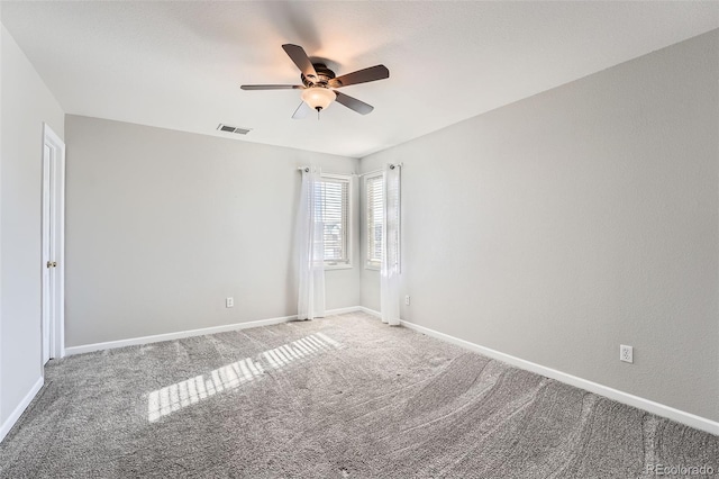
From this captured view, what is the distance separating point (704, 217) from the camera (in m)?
2.14

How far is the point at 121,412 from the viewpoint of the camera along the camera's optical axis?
7.86ft

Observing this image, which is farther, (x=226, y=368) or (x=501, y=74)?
(x=226, y=368)

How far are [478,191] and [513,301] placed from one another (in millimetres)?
1210

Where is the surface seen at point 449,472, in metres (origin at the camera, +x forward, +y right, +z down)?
(1.79, 0.49, 1.25)

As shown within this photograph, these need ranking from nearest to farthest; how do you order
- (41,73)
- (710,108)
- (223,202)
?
(710,108) → (41,73) → (223,202)

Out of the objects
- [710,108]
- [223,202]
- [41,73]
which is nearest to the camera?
[710,108]

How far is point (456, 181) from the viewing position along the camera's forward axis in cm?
387

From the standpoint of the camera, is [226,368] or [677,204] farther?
[226,368]

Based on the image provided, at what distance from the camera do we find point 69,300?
353 cm

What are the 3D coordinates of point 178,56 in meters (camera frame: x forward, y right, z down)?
(2.41, -1.31, -1.32)

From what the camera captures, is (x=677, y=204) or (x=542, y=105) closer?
(x=677, y=204)

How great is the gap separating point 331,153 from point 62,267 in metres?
3.59

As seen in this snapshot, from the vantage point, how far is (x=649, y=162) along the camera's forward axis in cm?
238

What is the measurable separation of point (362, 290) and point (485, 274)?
95.6 inches

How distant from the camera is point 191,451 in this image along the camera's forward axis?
77.1 inches

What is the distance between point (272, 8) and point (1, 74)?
176cm

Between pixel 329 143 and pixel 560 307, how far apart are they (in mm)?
3381

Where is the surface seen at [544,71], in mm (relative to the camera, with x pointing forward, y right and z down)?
(2621, 1455, -1322)

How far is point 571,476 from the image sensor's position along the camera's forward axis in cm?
177

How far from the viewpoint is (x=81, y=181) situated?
3592mm

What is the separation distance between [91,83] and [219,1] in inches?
70.7

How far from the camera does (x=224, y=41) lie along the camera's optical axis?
7.28 ft
